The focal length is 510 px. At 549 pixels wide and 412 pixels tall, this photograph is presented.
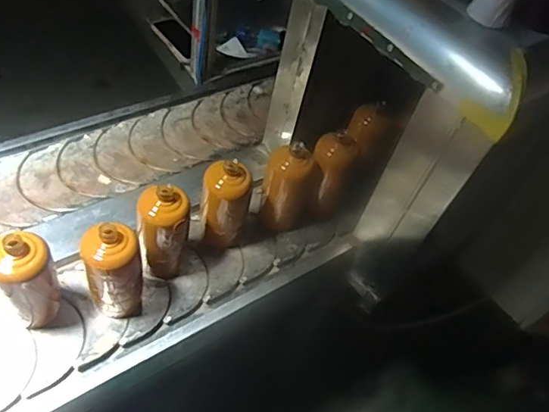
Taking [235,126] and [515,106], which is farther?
[235,126]

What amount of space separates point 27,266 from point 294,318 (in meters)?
0.740

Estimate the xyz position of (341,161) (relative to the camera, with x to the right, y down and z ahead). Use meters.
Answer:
(0.124, -0.082, 0.970)

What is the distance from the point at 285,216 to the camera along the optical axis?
97.2 centimetres

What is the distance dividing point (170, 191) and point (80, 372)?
0.306 m

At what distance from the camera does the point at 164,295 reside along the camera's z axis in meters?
0.860

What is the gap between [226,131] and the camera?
1.154 metres

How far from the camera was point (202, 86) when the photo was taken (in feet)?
4.053

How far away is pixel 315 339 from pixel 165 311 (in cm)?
59.4

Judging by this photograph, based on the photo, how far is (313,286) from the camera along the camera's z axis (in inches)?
50.07

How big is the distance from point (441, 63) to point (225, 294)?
0.495 m

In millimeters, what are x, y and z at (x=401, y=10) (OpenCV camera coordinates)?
(178, -274, 745)

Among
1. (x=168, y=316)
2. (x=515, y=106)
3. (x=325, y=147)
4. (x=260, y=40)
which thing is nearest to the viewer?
(x=515, y=106)

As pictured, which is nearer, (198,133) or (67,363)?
(67,363)

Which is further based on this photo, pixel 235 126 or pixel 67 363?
pixel 235 126

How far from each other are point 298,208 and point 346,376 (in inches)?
24.85

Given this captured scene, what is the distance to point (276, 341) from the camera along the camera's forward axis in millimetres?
1279

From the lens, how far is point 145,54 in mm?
2202

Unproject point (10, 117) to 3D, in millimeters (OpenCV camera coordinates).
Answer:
(-1039, -343, 2008)

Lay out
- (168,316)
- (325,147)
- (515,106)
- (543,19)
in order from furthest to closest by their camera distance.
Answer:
(325,147) > (168,316) > (543,19) > (515,106)

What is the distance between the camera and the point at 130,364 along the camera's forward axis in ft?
2.539

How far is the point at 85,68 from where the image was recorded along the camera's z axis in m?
2.178

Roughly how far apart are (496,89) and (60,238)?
713 millimetres
